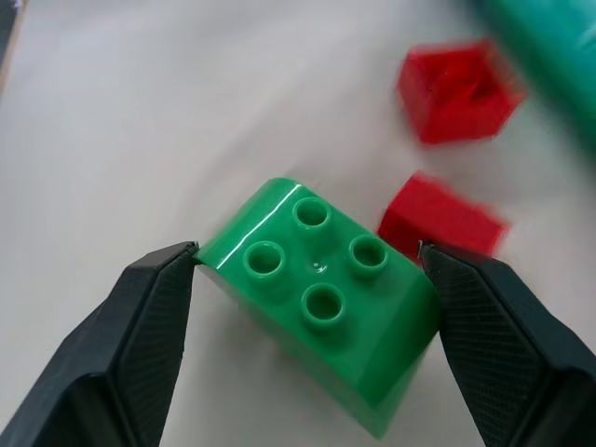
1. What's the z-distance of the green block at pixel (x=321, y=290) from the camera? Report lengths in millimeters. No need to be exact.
The depth is 82 mm.
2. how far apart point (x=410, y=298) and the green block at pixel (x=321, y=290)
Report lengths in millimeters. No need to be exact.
roughly 21 mm
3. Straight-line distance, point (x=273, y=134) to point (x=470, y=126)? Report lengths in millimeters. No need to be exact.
Close to 76 mm.
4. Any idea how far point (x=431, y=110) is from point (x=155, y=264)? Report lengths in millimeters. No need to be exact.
~105 mm
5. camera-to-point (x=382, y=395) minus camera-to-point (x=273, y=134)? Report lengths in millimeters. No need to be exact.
I'd say -78 mm.
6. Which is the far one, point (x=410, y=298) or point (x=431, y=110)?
point (x=431, y=110)
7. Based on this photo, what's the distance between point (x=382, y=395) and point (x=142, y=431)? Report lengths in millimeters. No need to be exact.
Best guess: 47 mm.
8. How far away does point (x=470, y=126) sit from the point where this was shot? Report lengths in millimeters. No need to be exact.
It's about 137 mm away.
